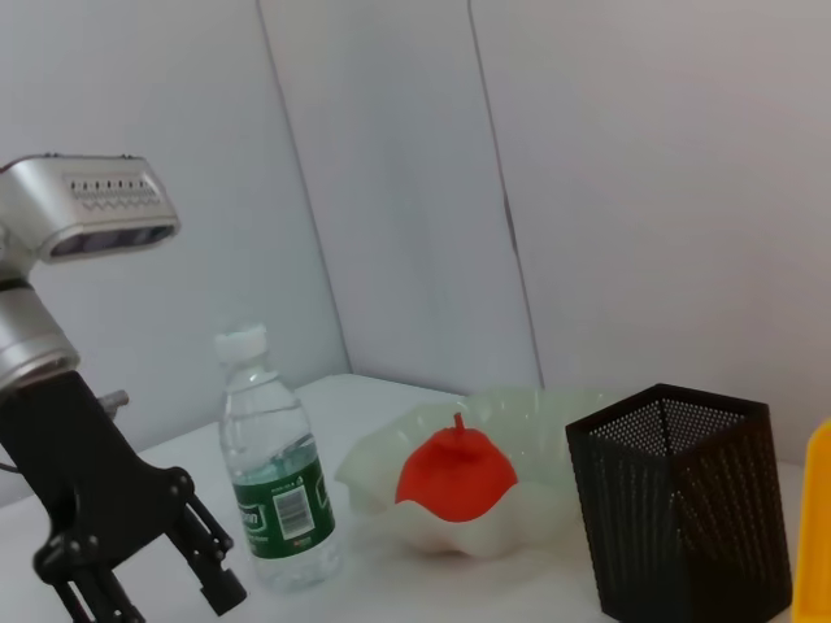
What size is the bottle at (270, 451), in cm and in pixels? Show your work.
Physical span ~ 17.8 cm
Opposite edges: (237, 331), (307, 585)
Apparent span = sqrt((307 - 237)**2 + (585 - 331)**2) = 263 px
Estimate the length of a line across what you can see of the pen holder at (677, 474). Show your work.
Physical span ~ 9.6 cm
Opposite edges: (585, 519), (779, 494)
Apparent span = sqrt((779 - 585)**2 + (519 - 494)**2) = 196 px
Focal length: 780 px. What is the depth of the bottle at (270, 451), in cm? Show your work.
Depth = focal length * physical span / apparent span = 780 * 17.8 / 263 = 52.8 cm
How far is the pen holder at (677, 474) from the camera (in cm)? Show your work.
Depth = focal length * physical span / apparent span = 780 * 9.6 / 196 = 38.2 cm
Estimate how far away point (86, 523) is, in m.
0.367
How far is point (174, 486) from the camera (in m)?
0.407
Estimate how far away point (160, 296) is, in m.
0.951
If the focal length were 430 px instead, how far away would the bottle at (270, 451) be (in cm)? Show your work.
Depth = focal length * physical span / apparent span = 430 * 17.8 / 263 = 29.1 cm
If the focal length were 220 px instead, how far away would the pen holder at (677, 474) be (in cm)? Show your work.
Depth = focal length * physical span / apparent span = 220 * 9.6 / 196 = 10.8 cm
